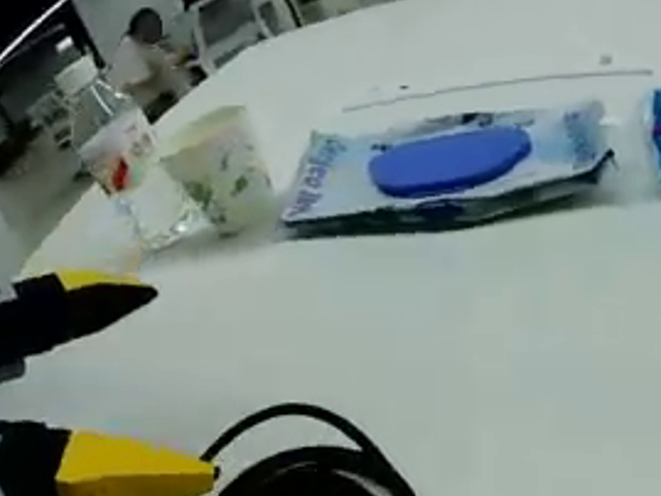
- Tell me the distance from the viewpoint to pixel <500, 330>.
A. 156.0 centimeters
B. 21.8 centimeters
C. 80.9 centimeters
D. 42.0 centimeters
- B
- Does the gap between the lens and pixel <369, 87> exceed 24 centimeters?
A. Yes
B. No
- A
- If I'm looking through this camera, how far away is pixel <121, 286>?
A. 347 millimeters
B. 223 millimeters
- B
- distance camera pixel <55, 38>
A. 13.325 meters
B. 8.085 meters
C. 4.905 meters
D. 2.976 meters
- C
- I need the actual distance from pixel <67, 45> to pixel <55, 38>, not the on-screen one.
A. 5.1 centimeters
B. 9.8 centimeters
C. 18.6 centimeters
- C
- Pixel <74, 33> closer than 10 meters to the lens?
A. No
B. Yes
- B
